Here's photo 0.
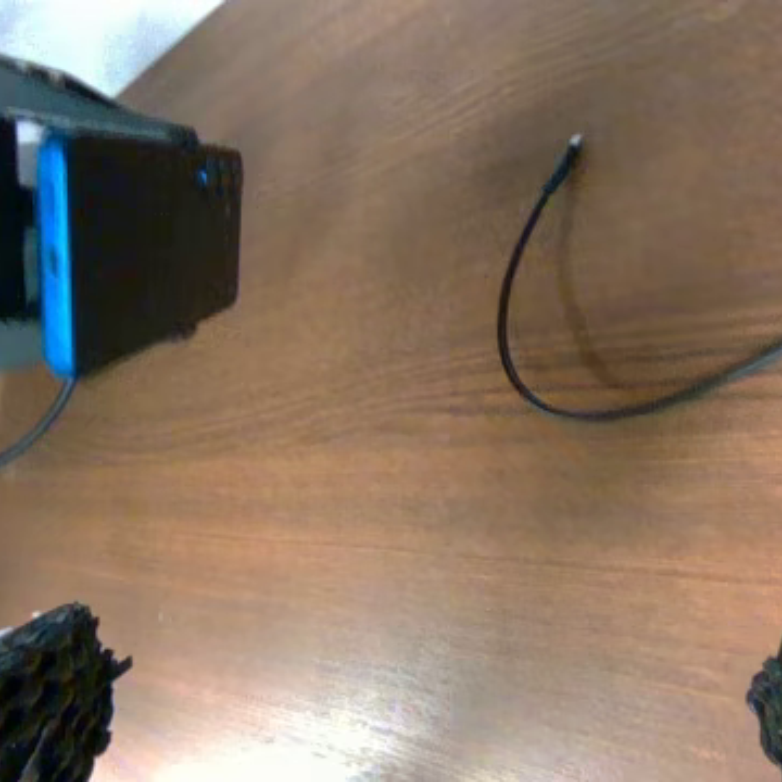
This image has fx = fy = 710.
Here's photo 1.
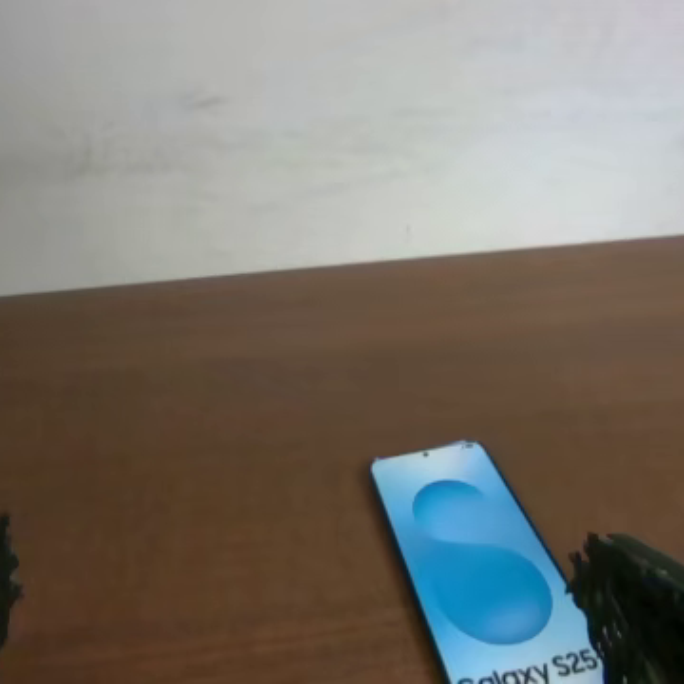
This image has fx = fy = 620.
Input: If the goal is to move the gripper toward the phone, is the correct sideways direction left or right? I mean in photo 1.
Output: right
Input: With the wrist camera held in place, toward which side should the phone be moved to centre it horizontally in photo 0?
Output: right
